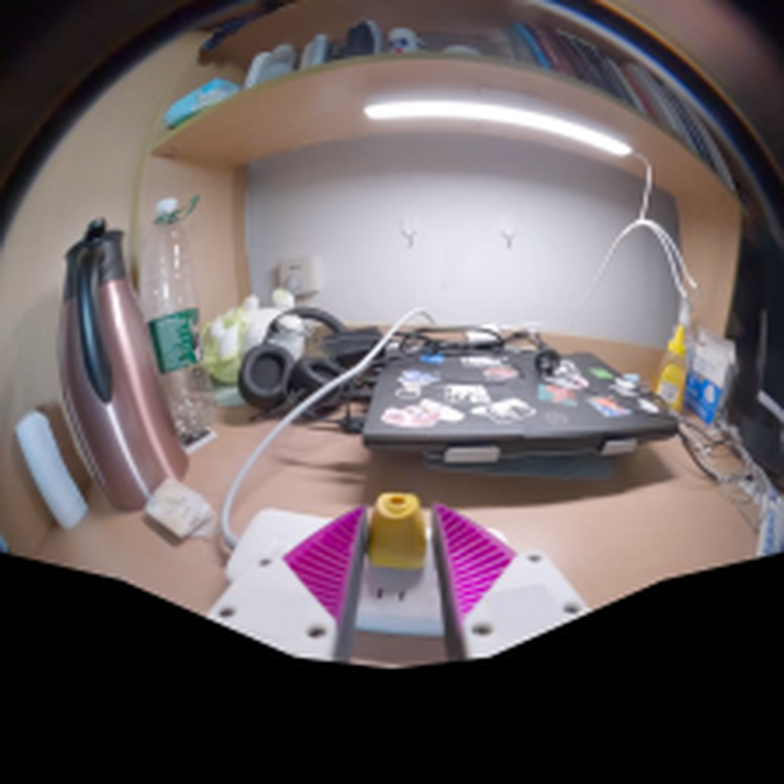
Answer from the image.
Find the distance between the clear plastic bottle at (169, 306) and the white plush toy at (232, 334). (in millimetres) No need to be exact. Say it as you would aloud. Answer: one hundred thirty-eight millimetres
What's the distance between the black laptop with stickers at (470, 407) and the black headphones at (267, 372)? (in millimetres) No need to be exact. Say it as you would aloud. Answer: two hundred seventy-nine millimetres
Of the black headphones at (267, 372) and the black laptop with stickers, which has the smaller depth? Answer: the black laptop with stickers
